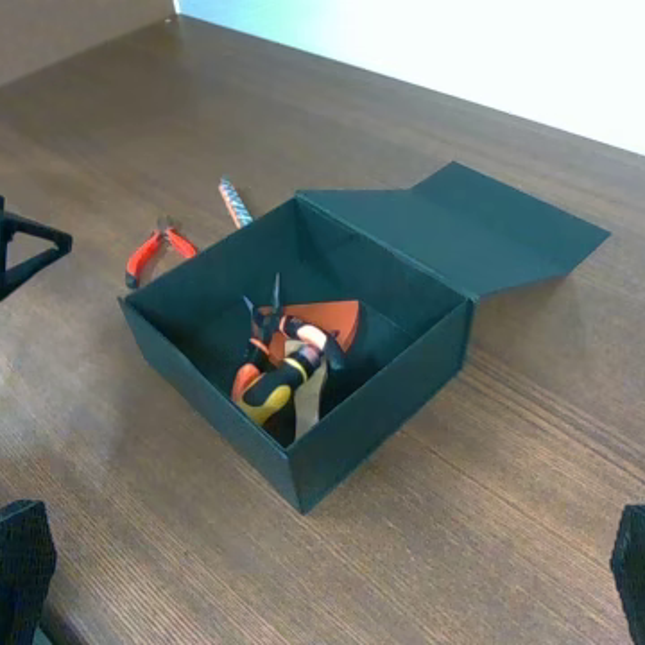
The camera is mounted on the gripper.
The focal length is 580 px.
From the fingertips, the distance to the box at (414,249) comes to 39 centimetres.
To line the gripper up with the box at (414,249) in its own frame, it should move 6 centimetres right and 7 centimetres down.
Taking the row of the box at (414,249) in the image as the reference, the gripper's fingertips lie below it.
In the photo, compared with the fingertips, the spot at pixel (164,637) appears lower.
